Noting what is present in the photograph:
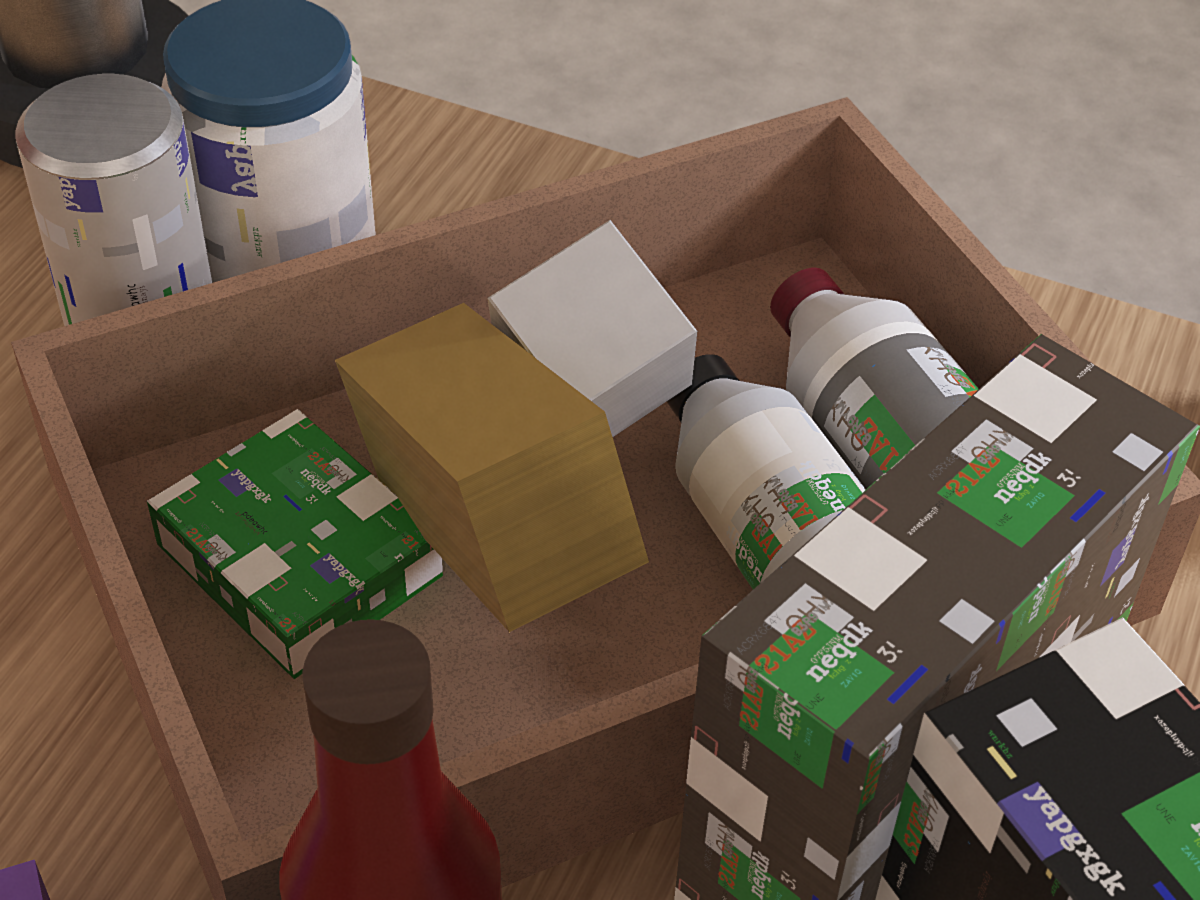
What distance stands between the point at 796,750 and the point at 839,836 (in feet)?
0.094

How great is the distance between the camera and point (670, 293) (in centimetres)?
86.8

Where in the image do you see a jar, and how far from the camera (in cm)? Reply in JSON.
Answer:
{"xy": [271, 131], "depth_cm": 78.7}

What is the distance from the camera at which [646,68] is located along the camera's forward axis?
6.710 feet

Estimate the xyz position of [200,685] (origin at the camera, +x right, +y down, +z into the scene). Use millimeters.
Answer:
(-152, 89, 715)

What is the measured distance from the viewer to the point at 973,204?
1904 mm

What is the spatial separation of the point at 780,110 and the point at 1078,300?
1163 millimetres

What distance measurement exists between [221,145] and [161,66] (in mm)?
157

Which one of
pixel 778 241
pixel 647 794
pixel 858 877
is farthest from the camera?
pixel 778 241

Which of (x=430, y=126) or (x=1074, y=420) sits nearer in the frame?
(x=1074, y=420)

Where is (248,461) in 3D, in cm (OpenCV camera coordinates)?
(-14.1, 0.5, 75.5)

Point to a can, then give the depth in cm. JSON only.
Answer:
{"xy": [112, 194], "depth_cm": 74.4}

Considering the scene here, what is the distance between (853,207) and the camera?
85.8 cm

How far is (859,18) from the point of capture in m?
2.117

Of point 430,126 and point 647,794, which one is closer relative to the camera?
point 647,794

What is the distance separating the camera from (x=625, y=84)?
202.5 cm

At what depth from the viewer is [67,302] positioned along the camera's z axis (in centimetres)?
79.7

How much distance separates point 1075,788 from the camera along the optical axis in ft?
1.502

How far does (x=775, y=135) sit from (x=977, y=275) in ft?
0.383
